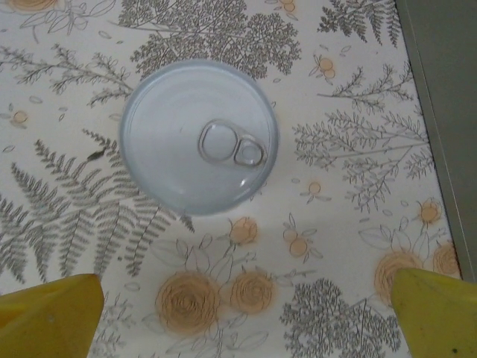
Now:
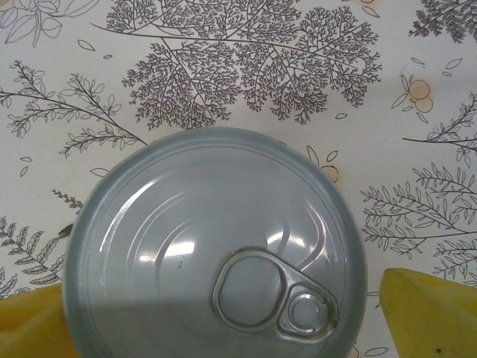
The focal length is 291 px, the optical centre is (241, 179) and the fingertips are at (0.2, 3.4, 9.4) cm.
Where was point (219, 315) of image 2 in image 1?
[202, 154]
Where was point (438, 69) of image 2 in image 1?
[337, 52]
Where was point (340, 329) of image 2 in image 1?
[268, 165]
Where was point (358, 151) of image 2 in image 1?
[289, 102]
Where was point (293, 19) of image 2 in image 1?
[243, 20]
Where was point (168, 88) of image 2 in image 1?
[162, 62]
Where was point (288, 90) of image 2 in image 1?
[241, 64]
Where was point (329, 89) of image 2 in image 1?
[268, 64]
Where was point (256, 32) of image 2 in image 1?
[219, 28]
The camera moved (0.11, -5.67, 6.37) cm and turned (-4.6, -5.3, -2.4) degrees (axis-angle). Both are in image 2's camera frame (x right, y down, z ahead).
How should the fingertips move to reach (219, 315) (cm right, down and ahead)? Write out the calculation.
Same point in image 1: (202, 154)
Lens distortion: small
Corrected for the turn = (202, 154) rotated by (4.6, 5.3, 2.4) degrees = (230, 129)
Shift in y = 129 − 315 = -186 px
Pixels from centre = 129 − 179 = -50 px
Depth = (focal length × move down − pixels from centre × move ahead) ÷ shift = (291 × (-5.67) − (-50) × 6.37) ÷ (-186) = (-1649.97 − (-318.5)) ÷ (-186) = -1331.47 ÷ (-186) = 7.2 cm
Right of the camera = (x − centre x) × depth ÷ focal length = (219 − 241) × 7.2 ÷ 291 = -0.5 cm
Down from the camera = (y − centre y) × depth ÷ focal length = (315 − 179) × 7.2 ÷ 291 = 3.4 cm
Offset = (right, down, depth) − fingertips = (-0.5, 3.4, 7.2) − (0.2, 3.4, 9.4) = (-0.7, 0.0, -2.2) cm
If I closed now, would that point be between the fingertips? maybe
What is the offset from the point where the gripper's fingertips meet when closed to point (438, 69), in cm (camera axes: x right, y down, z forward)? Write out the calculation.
Same point in image 1: (337, 52)
Lens distortion: small
Corrected for the turn = (337, 52) rotated by (4.6, 5.3, 2.4) degrees = (379, 23)
Shift in x = 379 − 438 = -59 px
Pixels from centre = 379 − 241 = 138 px
Depth = (focal length × move right − pixels from centre × move ahead) ÷ shift = (291 × 0.11 − 138 × 6.37) ÷ (-59) = (32.01 − 879.06) ÷ (-59) = -847.05 ÷ (-59) = 14.4 cm
Right of the camera ≈ 9.9 cm
Down from the camera ≈ -5.5 cm
Offset = (right, down, depth) − fingertips = (9.9, -5.5, 14.4) − (0.2, 3.4, 9.4) = (9.7, -8.9, 5.0) cm
If I closed now, would that point be between the fingertips? no
